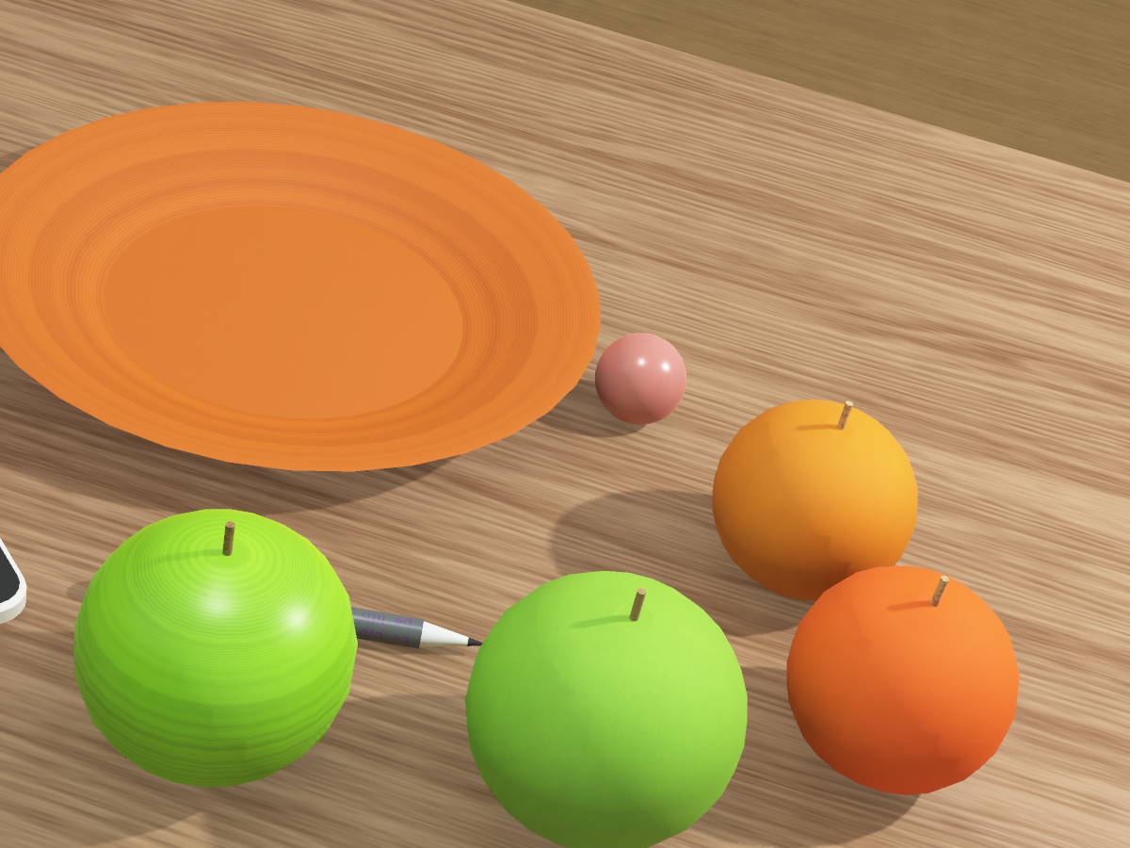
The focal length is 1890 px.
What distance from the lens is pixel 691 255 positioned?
31.34 inches

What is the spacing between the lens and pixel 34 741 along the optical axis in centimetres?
53.2

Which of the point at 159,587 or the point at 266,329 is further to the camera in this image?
the point at 266,329

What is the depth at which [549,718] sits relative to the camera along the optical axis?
497 millimetres

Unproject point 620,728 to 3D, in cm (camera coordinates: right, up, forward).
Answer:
(1.4, -7.9, 49.4)

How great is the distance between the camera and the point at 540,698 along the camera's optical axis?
1.637 ft

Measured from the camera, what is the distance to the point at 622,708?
49.5 centimetres

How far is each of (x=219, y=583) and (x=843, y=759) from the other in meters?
0.19

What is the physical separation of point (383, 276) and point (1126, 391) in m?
0.31

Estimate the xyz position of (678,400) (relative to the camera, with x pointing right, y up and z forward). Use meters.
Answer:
(0.041, 0.008, 0.687)

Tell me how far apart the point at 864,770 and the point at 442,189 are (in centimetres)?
32.3

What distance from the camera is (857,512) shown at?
600mm

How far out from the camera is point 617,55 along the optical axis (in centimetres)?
92.6

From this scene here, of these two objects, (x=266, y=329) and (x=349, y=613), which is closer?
(x=349, y=613)

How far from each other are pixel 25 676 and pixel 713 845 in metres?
0.20

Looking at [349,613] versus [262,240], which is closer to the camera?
[349,613]

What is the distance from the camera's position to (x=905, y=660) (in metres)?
0.54
